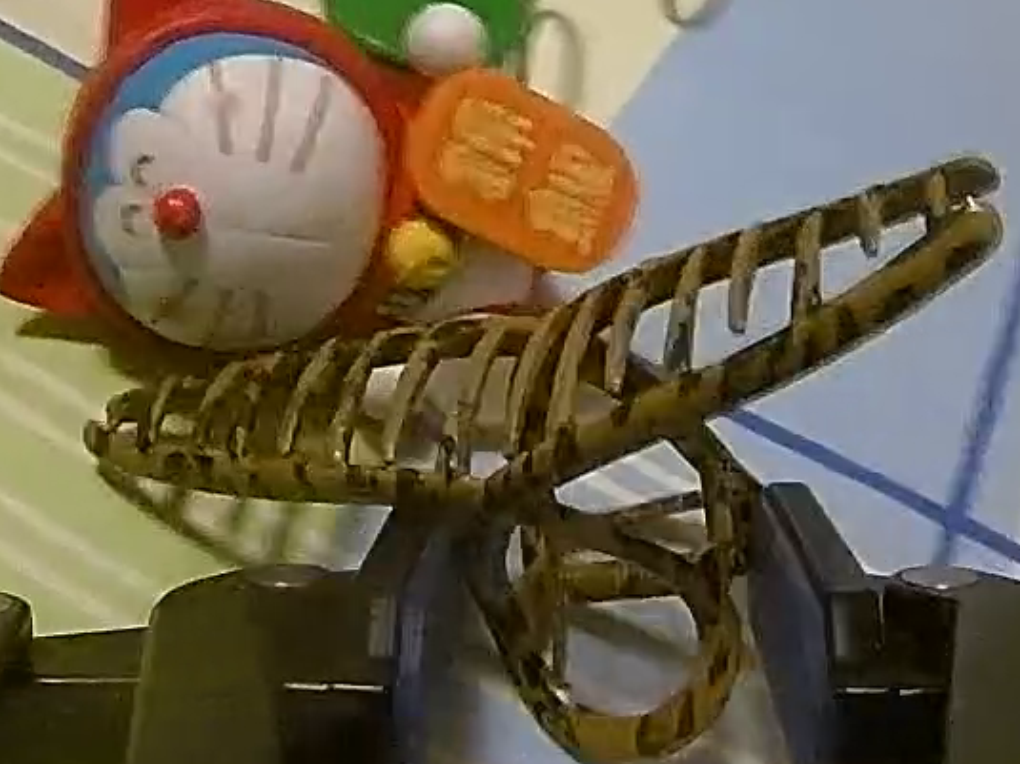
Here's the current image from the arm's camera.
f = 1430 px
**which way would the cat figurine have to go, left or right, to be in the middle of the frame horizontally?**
Right

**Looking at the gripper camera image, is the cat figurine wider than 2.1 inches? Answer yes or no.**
No

